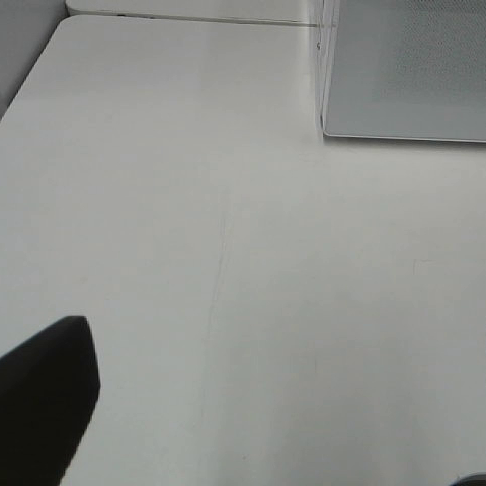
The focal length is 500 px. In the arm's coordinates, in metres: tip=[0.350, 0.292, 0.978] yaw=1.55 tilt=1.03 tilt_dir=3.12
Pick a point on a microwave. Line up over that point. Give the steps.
Microwave: at (471, 71)
Where the gripper would land: below the picture
Gap right in the picture ≈ 0.171 m
Gap up in the picture ≈ 0.358 m
Picture right, in the arm's axes = (cos(yaw), sin(yaw)) = (cos(1.55), sin(1.55)) = (0.021, 1.000)
Picture up, in the arm's axes = (-sin(yaw), cos(yaw)) = (-1.000, 0.021)
Move = gap right · picture right + gap up · picture up = 0.171 · (0.021, 1.000) + 0.358 · (-1.000, 0.021) = (-0.354, 0.179) m
Target = tip + move = (0.350, 0.292) + (-0.354, 0.179) = (-0.004, 0.471) m
Length of the move = √((-0.354)² + 0.179²) = 0.397 m
Lined up before moving (within 0.02 m)? 0.397 ≥ 0.02, so no
